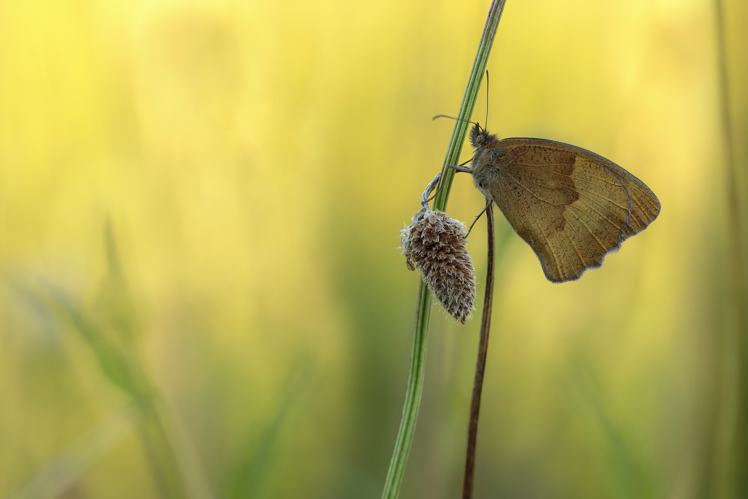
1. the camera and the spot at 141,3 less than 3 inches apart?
no
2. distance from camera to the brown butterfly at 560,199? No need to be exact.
4 inches
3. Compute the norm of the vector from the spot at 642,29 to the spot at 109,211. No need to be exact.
4 inches
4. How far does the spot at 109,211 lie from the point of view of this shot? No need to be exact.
4 inches
